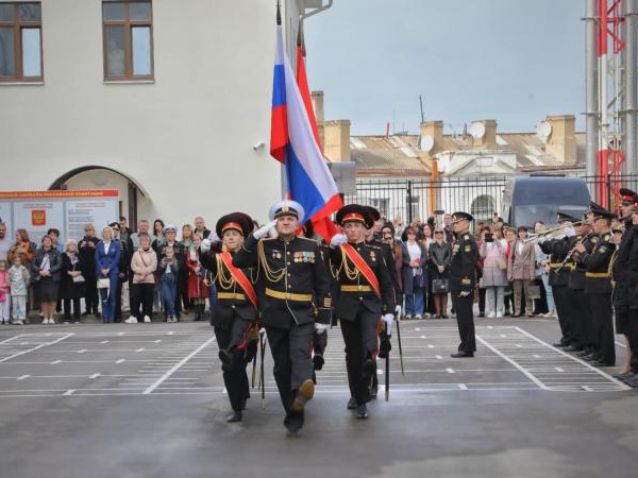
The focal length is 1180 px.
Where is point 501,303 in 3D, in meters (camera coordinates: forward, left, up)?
(22.92, -3.54, -1.25)

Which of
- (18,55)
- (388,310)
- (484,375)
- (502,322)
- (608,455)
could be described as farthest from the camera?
(18,55)

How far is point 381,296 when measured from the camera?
36.7 feet

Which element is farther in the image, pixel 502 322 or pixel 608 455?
pixel 502 322

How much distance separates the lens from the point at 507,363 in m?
14.7

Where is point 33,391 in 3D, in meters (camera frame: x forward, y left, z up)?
(12.73, 3.11, -1.66)

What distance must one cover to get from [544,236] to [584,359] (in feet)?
14.3

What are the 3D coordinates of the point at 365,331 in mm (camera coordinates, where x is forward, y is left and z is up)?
(11037, -433, -872)

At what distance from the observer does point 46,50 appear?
88.9 ft

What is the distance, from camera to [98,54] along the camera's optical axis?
27.1 m

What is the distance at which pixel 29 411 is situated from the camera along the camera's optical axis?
11209 millimetres

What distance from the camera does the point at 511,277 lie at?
74.9 feet

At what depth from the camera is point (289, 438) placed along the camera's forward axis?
9.61 metres

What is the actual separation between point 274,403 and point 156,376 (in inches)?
105

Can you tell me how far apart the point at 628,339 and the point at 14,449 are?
6.90 meters

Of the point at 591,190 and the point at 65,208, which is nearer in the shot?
the point at 65,208

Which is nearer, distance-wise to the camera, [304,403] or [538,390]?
[304,403]

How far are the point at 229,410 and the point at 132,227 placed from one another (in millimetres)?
19800

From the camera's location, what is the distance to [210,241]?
1088cm

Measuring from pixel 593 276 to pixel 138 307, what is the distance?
10.9 meters

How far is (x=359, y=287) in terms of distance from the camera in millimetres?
11036

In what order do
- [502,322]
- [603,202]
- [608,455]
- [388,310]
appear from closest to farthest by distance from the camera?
[608,455] → [388,310] → [502,322] → [603,202]

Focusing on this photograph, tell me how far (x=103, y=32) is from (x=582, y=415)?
1932 cm
